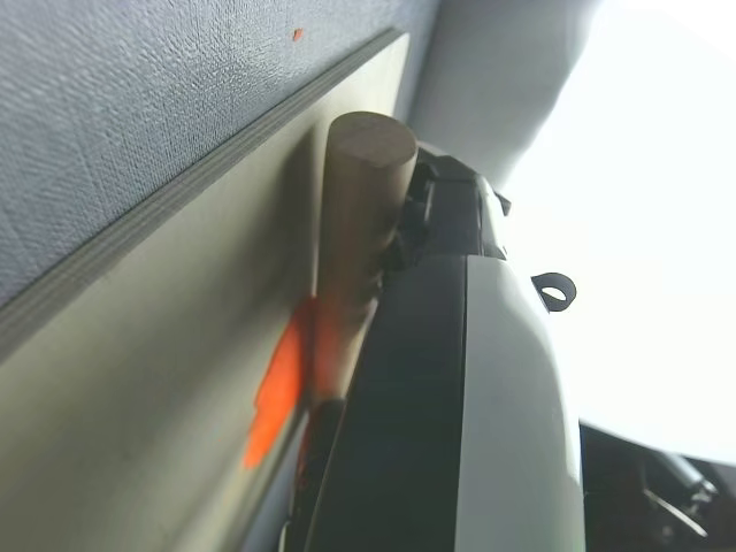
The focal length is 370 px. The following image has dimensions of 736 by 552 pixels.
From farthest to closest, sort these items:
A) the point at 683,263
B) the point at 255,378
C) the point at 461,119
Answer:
the point at 683,263 > the point at 461,119 > the point at 255,378

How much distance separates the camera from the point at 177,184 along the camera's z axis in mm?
69

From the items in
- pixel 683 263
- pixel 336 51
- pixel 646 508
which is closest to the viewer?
pixel 336 51

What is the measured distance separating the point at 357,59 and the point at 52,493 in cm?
14.3

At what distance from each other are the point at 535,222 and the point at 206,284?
33.3 centimetres

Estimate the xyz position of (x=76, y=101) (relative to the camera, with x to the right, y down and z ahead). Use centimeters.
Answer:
(-4.2, -2.4, 4.6)

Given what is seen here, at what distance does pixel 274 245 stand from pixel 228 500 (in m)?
0.130

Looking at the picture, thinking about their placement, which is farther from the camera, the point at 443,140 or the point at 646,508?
the point at 646,508

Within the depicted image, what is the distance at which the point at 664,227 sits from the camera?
33.5cm

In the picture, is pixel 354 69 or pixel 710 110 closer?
pixel 354 69

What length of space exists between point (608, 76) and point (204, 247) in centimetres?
30.2

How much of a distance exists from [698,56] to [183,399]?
1.156 feet

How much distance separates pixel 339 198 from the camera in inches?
3.99

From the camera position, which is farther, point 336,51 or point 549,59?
point 549,59

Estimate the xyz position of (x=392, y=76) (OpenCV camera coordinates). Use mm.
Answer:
(-2, -100, 173)

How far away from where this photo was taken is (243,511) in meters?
0.210

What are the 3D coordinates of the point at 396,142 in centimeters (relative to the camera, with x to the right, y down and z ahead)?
(0.0, -3.9, 9.7)

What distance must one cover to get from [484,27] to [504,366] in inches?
11.04

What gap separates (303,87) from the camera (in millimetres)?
106

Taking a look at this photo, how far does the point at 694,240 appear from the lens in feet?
1.107

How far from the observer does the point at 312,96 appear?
0.344 feet

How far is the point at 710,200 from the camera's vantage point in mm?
309

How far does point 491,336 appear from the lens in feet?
0.211
